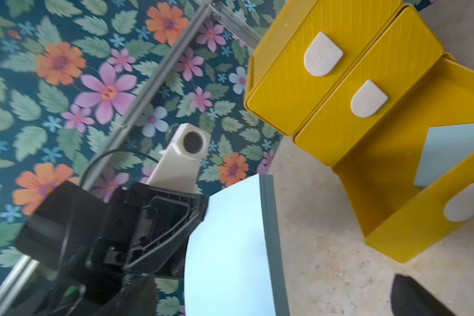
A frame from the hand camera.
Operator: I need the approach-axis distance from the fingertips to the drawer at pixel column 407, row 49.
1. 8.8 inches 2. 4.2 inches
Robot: 1
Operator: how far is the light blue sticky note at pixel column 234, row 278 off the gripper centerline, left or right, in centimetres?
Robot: 1.9 centimetres left
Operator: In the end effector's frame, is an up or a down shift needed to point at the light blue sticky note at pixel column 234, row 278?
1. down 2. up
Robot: 1
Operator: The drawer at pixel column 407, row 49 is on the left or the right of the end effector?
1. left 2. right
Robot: 2
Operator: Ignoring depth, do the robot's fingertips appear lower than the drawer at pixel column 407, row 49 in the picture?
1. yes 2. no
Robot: 1
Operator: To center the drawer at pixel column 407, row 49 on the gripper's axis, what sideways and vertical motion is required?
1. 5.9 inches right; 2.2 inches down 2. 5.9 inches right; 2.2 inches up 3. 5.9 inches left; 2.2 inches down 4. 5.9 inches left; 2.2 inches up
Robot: 2
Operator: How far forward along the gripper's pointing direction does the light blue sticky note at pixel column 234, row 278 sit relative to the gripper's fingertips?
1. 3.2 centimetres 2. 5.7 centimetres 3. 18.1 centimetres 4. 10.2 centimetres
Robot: 1
